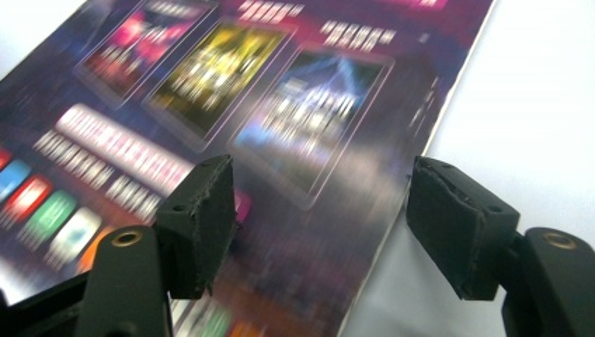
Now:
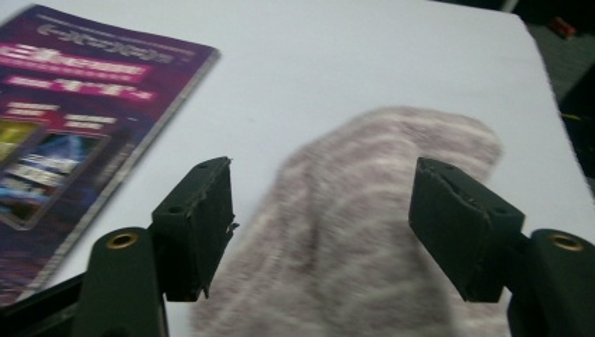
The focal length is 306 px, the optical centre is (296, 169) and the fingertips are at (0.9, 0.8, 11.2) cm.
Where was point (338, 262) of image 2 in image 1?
out of view
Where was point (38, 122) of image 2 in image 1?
[286, 34]
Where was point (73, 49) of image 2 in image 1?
out of view
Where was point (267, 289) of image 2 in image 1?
out of view
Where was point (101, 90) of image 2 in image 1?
out of view
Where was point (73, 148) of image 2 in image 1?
[346, 76]
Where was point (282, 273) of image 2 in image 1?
out of view
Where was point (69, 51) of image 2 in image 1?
out of view
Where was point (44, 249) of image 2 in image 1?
[347, 240]
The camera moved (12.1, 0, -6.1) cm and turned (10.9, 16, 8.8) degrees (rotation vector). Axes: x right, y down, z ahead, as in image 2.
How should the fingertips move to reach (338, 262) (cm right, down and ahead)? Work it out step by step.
Same point in image 1: out of view, so can't triangulate
Estimated depth ≈ 12.7 cm
Right of the camera = (x − centre x) × depth ÷ focal length = (338 − 296) × 12.7 ÷ 306 = 1.7 cm
Down from the camera = (y − centre y) × depth ÷ focal length = (262 − 169) × 12.7 ÷ 306 = 3.9 cm
From the fingertips = (right, down, depth) − fingertips = (1.7, 3.9, 12.7) − (0.9, 0.8, 11.2) = (0.8, 3.1, 1.5) cm
Is that point where the fingertips would close? no
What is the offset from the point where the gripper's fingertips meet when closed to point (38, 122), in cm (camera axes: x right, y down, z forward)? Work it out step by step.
Same point in image 1: (286, 34)
Lens distortion: small
Corrected for the turn = (286, 34) rotated by (-10.9, -16, -8.8) degrees = (184, 103)
Disparity in x = 184 − 38 = 146 px
Pixels from centre = 184 − 296 = -112 px
Depth = (focal length × move right − pixels from centre × move ahead) ÷ disparity = (306 × 12.1 − (-112) × (-6.1)) ÷ 146 = (3702.6 − 683.2) ÷ 146 = 3019.4 ÷ 146 = 20.7 cm
Right of the camera ≈ -17.7 cm
Down from the camera ≈ -3.2 cm
From the fingertips = (right, down, depth) − fingertips = (-17.7, -3.2, 20.7) − (0.9, 0.8, 11.2) = (-18.6, -4.0, 9.5) cm
Is that point where the fingertips would close? no
